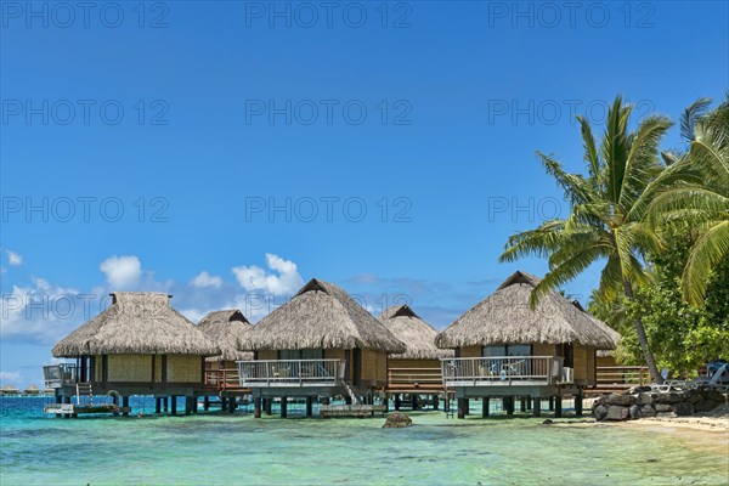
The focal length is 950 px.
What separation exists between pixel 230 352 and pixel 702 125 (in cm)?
2572

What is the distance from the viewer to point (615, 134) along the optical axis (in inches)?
1019

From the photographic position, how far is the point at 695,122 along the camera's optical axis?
75.7 ft

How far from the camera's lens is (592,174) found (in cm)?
2730

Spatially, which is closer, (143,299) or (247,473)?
(247,473)

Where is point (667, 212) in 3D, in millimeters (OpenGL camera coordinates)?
(7003, 716, -21875)

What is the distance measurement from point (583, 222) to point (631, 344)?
398cm

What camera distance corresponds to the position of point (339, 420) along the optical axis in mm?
30453

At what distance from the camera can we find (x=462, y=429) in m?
24.9

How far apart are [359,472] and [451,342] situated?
590 inches

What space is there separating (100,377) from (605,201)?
20.8m

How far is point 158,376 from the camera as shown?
37.0m

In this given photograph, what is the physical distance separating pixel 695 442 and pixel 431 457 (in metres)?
5.14

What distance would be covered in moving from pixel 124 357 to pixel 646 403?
20.5m

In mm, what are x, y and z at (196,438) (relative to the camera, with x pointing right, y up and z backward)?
(-4340, -5030, -24422)

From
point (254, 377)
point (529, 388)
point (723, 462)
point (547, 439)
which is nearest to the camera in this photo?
point (723, 462)

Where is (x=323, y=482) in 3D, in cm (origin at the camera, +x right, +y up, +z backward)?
(-63, -373, -1473)

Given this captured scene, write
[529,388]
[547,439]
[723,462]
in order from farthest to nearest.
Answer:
[529,388] > [547,439] > [723,462]

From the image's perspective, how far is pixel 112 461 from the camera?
19.0m

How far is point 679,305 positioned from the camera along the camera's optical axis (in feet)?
76.4

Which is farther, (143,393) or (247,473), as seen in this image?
(143,393)

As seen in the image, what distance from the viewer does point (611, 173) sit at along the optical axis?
2600cm
